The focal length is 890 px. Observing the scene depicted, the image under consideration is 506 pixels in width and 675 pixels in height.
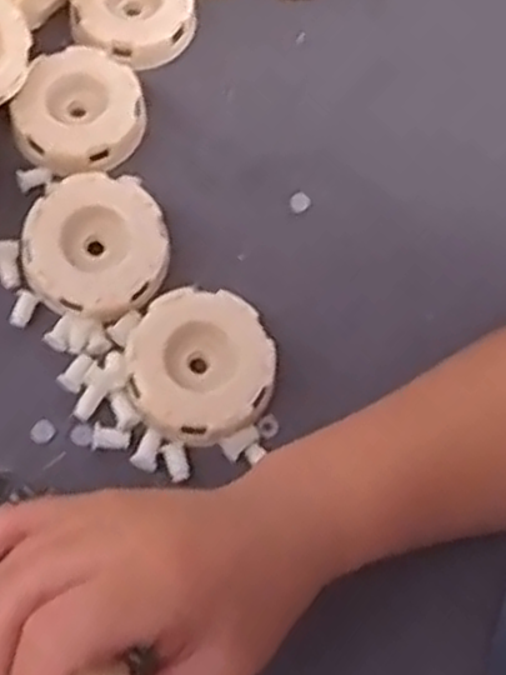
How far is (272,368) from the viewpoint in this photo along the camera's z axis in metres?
0.396

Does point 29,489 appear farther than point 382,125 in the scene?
No

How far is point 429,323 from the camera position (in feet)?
1.408

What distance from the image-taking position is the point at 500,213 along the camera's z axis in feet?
1.509

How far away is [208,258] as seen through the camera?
0.423 metres

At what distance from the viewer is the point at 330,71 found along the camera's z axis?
47.3 centimetres

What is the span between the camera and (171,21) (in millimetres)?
447

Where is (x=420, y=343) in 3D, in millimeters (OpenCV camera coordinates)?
(78, 2, 424)

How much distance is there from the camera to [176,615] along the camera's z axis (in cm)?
26.5

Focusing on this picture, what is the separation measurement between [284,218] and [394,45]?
0.436ft

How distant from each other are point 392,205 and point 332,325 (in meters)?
0.076

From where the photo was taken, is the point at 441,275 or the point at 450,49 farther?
the point at 450,49

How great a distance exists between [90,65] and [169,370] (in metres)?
0.164

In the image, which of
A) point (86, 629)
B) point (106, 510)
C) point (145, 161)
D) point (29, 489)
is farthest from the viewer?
point (145, 161)

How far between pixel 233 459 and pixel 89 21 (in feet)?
0.773

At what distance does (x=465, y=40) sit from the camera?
502mm

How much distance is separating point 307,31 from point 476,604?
29.7 cm

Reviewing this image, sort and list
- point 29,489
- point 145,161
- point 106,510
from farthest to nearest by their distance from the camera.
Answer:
point 145,161 > point 29,489 > point 106,510

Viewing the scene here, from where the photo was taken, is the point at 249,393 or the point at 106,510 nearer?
the point at 106,510

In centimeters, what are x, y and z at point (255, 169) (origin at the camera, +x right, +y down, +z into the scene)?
(0.1, -8.6, 44.7)

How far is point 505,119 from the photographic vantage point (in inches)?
19.05

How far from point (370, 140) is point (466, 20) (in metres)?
0.110

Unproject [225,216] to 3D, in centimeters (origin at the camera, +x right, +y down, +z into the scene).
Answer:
(-1.3, -5.9, 43.3)
